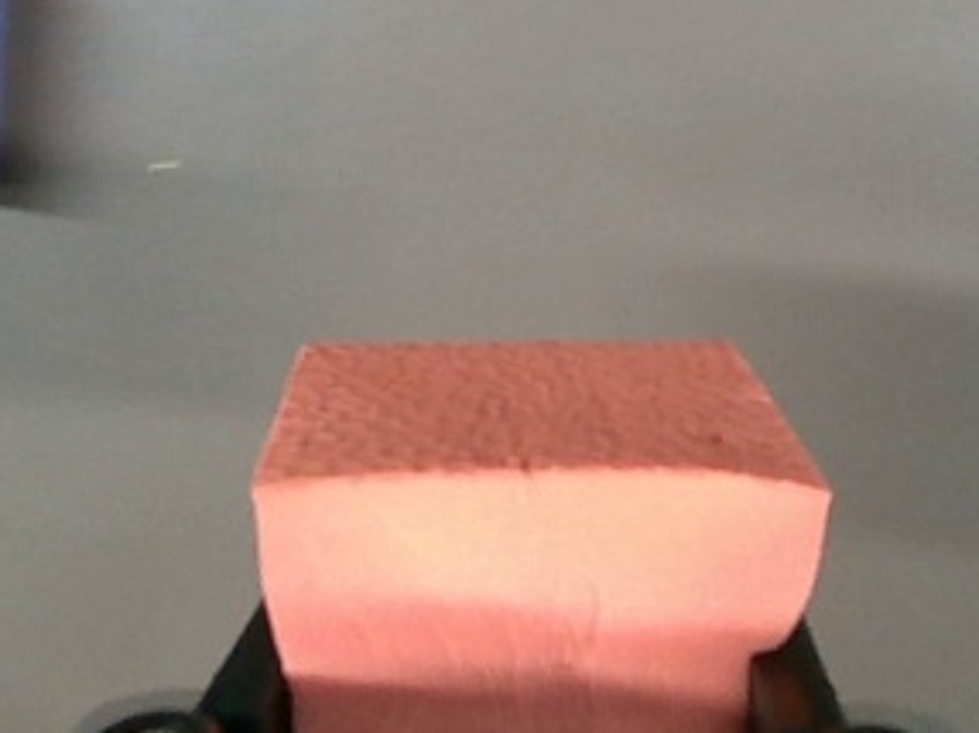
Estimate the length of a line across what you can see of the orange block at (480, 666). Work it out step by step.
Physical size ≈ 4.7 cm
Edge pixels: (285, 666), (744, 666)
Apparent size = 744 − 285 = 459 px
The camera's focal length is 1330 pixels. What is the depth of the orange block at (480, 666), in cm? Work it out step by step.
Depth = focal length × physical size / apparent size = 1330 × 4.7 / 459 = 13.6 cm
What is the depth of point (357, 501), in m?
0.13
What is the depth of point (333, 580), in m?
0.13
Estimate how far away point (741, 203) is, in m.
0.36
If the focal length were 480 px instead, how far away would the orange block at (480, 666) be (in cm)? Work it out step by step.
Depth = focal length × physical size / apparent size = 480 × 4.7 / 459 = 4.9 cm
